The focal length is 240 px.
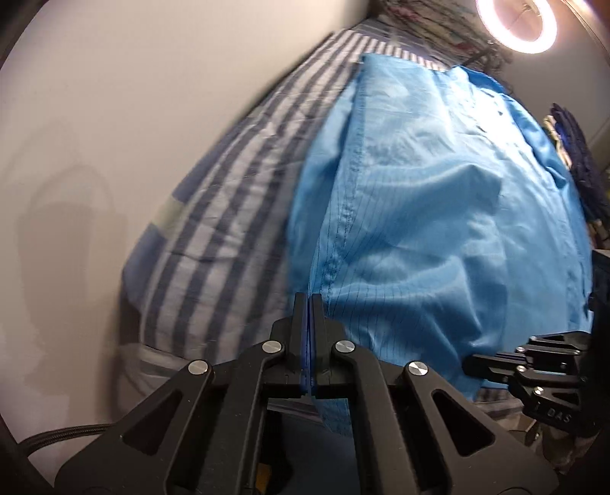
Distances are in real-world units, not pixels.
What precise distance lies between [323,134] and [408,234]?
122mm

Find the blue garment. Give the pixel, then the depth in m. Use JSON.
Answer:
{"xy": [438, 213], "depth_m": 0.182}

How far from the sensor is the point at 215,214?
0.593ft

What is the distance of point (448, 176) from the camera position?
188mm

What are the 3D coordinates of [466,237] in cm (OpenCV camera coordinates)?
(14.2, -0.5, 17.3)

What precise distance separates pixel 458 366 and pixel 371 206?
0.469 ft

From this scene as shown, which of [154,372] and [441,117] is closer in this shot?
[154,372]

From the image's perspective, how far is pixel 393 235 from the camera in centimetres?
17.0

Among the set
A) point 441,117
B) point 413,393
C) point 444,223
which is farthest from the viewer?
point 441,117

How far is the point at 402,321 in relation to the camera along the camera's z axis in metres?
0.142

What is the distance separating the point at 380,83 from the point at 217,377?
35.2 centimetres

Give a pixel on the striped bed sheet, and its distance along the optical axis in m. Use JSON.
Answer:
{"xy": [228, 213], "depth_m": 0.181}

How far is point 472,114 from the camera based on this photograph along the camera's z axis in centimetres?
31.2

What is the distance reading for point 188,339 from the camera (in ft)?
0.461

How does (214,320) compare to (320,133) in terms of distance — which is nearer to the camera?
(214,320)

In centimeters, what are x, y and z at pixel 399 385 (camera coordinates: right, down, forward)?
(3.1, 4.7, 6.2)

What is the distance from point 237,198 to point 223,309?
0.089 metres

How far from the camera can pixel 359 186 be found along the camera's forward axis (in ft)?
0.575

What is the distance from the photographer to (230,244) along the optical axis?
0.174 metres
